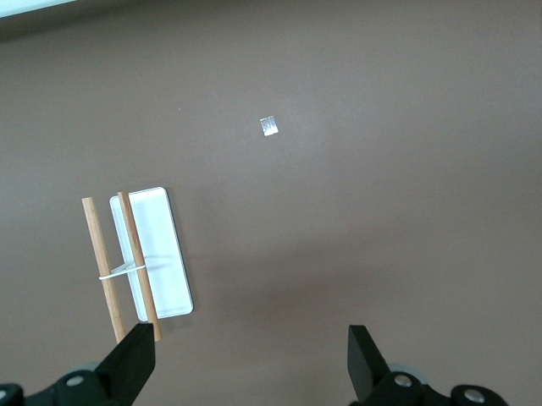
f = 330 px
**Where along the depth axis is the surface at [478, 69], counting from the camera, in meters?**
Looking through the camera, the surface at [478, 69] is about 0.555 m away.

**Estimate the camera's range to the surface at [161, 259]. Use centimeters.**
The surface at [161, 259] lies at roughly 60.5 cm from the camera.

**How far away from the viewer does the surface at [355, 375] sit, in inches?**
The estimated depth of the surface at [355, 375] from the camera is 5.3 in.

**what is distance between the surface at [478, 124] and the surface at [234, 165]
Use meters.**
A string stretched from the surface at [478, 124] to the surface at [234, 165] would measure 0.432 m.

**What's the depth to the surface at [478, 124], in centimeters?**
In this image, the depth of the surface at [478, 124] is roughly 56.3 cm.

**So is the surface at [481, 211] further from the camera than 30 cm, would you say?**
Yes.

